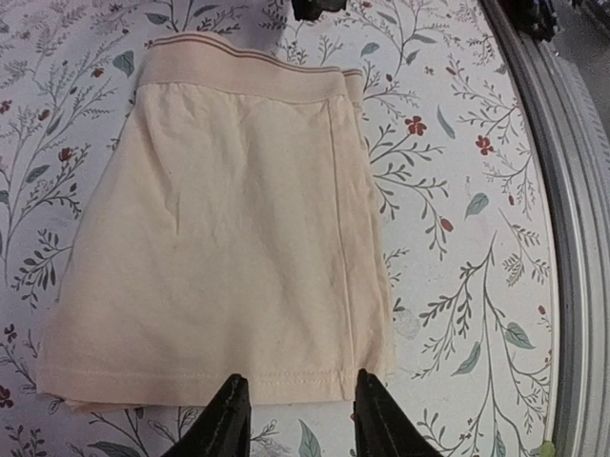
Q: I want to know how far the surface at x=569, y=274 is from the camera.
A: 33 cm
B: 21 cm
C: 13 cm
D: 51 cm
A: B
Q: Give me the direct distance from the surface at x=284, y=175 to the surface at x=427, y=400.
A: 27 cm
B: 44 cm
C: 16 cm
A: C
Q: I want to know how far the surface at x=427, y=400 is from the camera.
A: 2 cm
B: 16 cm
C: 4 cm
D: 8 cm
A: B
